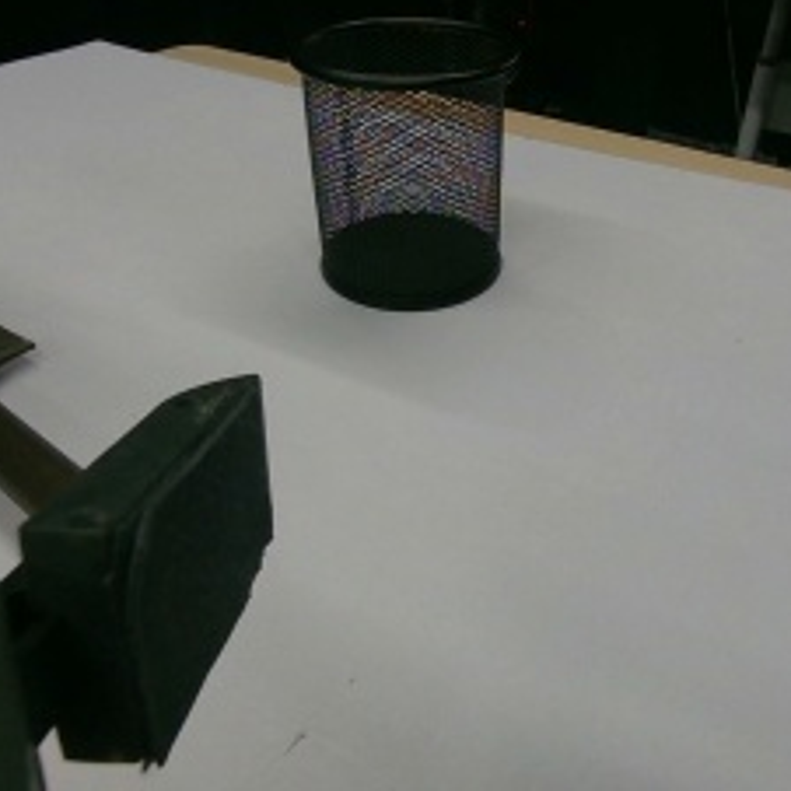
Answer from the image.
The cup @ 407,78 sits 26.3 centimetres from the camera.
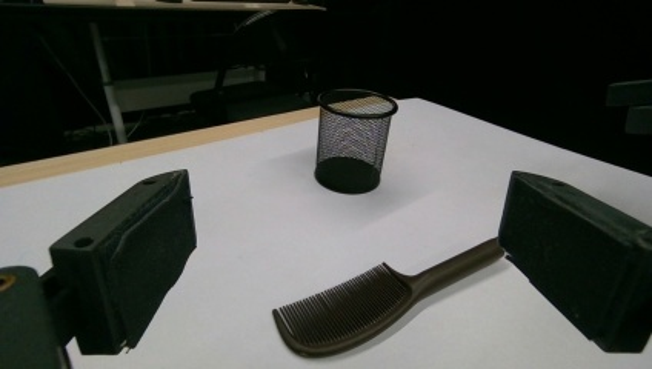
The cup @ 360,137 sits 35.6 centimetres from the camera.
